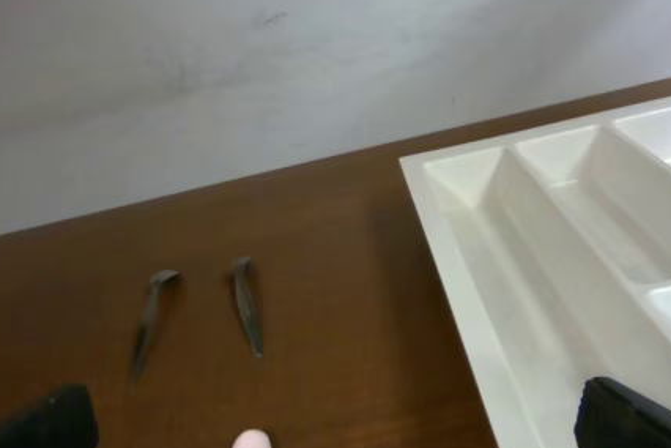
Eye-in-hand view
| the slim metal utensil at (241, 291) depth | 43 centimeters |
| L/R offset to the slim metal utensil at (241, 291) | 8 centimeters left |
